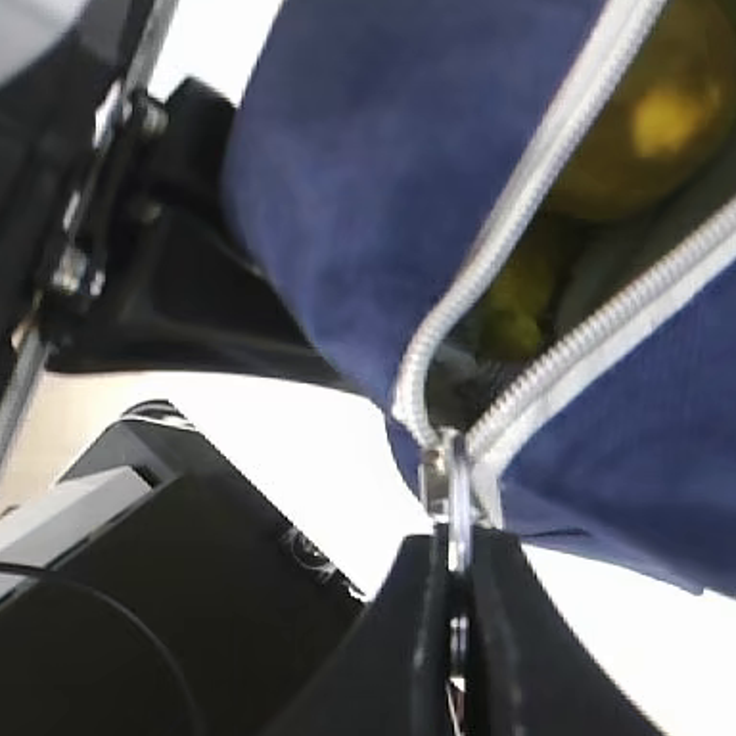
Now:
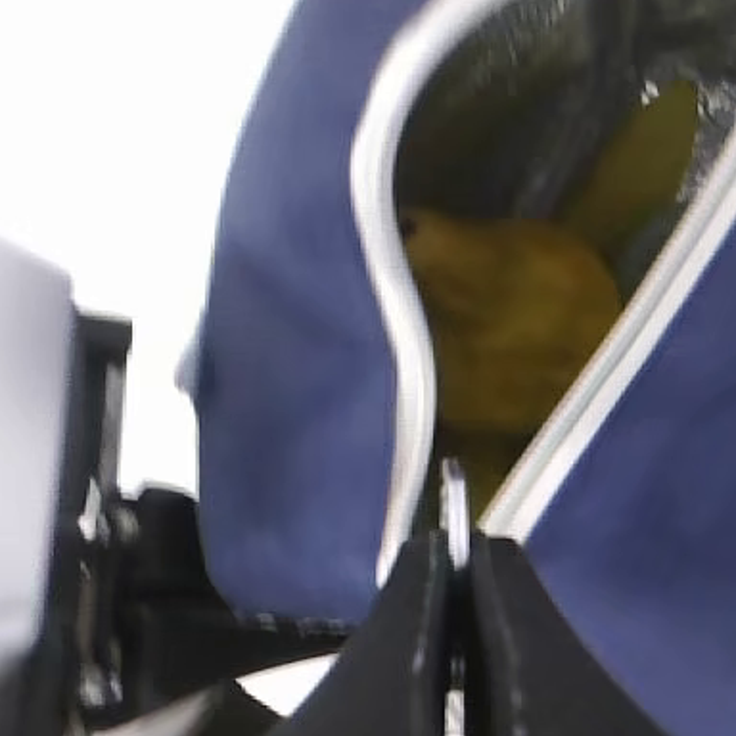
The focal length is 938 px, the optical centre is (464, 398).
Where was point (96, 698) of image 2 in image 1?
[71, 288]
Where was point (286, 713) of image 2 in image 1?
[245, 470]
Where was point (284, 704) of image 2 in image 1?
[246, 460]
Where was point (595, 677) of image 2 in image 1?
on the gripper
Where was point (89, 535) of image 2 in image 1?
[106, 108]
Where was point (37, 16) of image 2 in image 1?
out of view
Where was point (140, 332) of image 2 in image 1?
[178, 22]
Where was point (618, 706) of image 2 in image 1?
on the gripper
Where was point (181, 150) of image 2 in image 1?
out of view
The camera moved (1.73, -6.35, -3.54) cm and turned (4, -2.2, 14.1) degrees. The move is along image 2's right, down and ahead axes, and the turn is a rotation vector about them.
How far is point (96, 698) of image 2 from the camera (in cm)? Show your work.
Same point in image 1: (71, 288)
Lens distortion: small
Without the rotation = (71, 288) rotated by (-4, 2.2, -14.1) degrees = (106, 447)
Disparity in y = 447 - 698 = -251 px
Pixels from centre = 447 - 398 = 49 px
Depth = (focal length * move down - pixels from centre * move ahead) / disparity = (938 * (-6.35) - 49 * (-3.54)) / (-251) = (-5956.3 - (-173.46)) / (-251) = -5782.84 / (-251) = 23.0 cm
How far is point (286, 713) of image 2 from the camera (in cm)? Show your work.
Same point in image 1: (245, 470)
Lens distortion: small
Without the rotation = (245, 470) rotated by (-4, 2.2, -14.1) degrees = (313, 582)
Disparity in y = 582 - 713 = -131 px
Pixels from centre = 582 - 398 = 184 px
Depth = (focal length * move down - pixels from centre * move ahead) / disparity = (938 * (-6.35) - 184 * (-3.54)) / (-131) = (-5956.3 - (-651.36)) / (-131) = -5304.94 / (-131) = 40.5 cm
